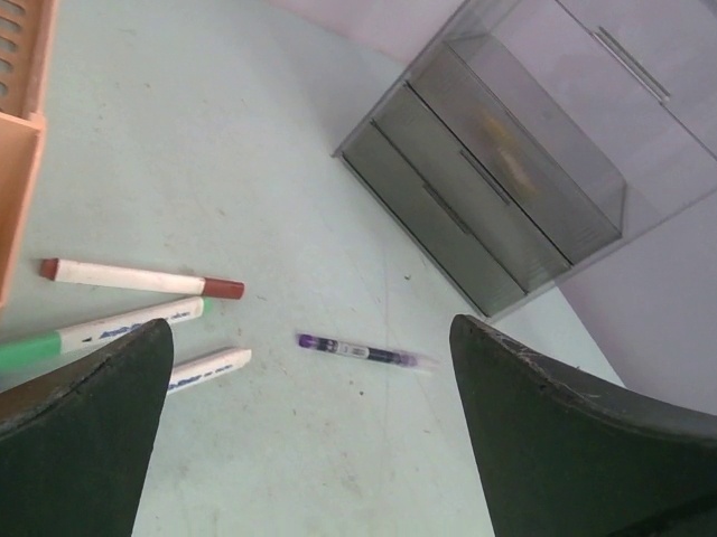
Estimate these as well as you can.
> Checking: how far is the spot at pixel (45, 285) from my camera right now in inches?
10 inches
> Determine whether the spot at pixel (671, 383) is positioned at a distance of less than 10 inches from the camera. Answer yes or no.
no
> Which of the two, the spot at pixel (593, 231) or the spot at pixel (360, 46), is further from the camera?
the spot at pixel (360, 46)
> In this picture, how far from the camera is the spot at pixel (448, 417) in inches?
16 inches
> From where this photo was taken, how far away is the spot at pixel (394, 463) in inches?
13 inches
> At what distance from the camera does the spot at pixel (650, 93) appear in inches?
21 inches
